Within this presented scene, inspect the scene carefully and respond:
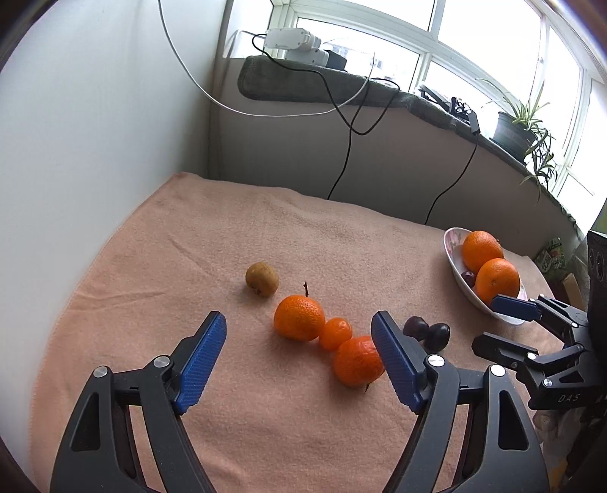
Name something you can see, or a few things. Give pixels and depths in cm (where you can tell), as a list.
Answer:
- kiwi [262, 279]: 18.4 cm
- dark plum [469, 278]
- stem [306, 290]

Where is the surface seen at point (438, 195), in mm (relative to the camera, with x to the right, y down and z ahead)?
(315, -128, 449)

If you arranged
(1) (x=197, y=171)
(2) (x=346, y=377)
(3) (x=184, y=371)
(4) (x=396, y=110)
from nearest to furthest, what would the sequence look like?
(3) (x=184, y=371) → (2) (x=346, y=377) → (4) (x=396, y=110) → (1) (x=197, y=171)

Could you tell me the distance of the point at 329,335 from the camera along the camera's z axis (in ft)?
0.539

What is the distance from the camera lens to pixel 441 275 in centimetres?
25.9

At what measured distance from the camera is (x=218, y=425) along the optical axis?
0.110 m

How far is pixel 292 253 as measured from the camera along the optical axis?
0.238 m

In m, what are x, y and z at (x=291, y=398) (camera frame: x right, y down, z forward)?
(-0.005, 0.098, 0.135)

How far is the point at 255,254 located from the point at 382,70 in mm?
1215

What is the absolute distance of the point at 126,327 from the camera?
0.139 metres

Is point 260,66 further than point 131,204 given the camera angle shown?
Yes

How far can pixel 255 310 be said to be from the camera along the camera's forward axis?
0.182 metres

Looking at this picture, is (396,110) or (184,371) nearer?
(184,371)

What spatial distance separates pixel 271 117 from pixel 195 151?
0.495 ft

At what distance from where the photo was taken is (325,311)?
0.197 meters

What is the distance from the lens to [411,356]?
0.236 ft

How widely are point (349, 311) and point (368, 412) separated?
91 mm

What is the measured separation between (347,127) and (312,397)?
0.412 m
